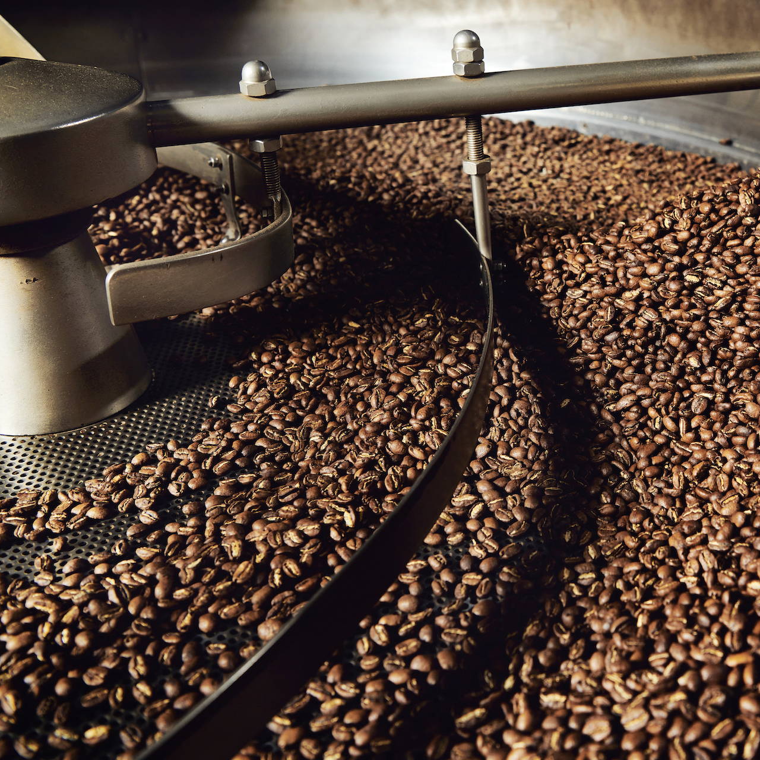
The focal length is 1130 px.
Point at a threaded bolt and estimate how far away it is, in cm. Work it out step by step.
Pixel: (270, 171)
Endpoints: (265, 137), (275, 215)
Size in the image = sqrt((275 - 265)^2 + (215 - 137)^2) = 79 px
Physical size ≈ 3.9 cm
Distance = focal length * physical size / size in the image = 1130 * 3.9 / 79 = 55.8 cm
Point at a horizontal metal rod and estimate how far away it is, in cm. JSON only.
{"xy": [494, 90], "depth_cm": 54.9}
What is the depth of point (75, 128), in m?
0.47
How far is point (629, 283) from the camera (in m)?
0.55
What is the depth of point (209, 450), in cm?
51.5
